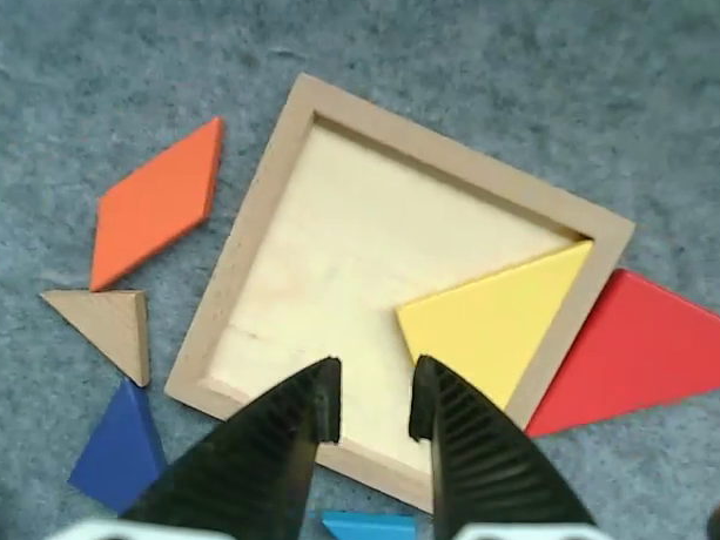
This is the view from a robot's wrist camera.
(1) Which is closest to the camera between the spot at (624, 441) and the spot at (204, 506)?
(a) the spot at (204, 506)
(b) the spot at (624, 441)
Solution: (a)
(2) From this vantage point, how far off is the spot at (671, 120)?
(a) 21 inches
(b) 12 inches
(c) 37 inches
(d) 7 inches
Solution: (d)
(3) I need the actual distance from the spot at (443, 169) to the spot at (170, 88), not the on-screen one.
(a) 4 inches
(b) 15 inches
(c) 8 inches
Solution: (a)
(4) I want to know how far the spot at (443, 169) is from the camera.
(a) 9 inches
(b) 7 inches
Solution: (b)
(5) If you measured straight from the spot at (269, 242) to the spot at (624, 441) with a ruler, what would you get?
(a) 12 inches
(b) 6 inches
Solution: (b)
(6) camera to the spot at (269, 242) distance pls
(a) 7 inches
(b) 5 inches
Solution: (a)
